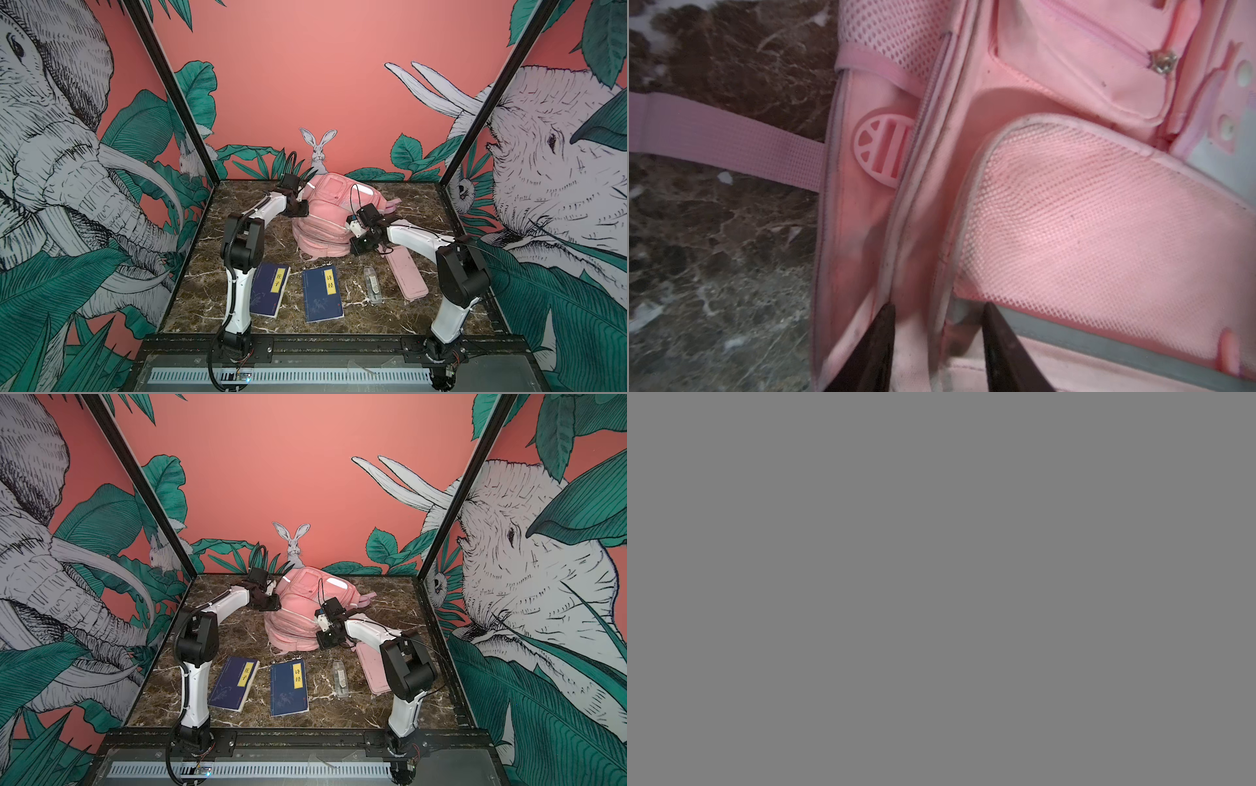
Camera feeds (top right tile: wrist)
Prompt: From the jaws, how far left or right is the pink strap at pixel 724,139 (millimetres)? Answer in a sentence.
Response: Measured left/right from the fingertips, the pink strap at pixel 724,139 sits 109mm left.

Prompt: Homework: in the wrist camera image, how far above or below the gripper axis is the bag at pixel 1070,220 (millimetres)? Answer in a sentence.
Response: The end-effector-frame vertical offset from the gripper line to the bag at pixel 1070,220 comes out to 31mm up.

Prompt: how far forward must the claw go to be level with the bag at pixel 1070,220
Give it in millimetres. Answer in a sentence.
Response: Along the gripper's pointing direction, the bag at pixel 1070,220 lies ahead of the fingertips by 20mm.

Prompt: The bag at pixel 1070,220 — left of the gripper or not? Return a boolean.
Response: false

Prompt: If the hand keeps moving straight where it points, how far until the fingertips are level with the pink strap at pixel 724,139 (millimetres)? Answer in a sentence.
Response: For the fingertips to be even with the pink strap at pixel 724,139, the arm must advance 53mm.

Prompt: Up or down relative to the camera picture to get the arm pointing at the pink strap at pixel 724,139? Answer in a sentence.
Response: To be aimed dead at the pink strap at pixel 724,139, I should move in my camera view up.

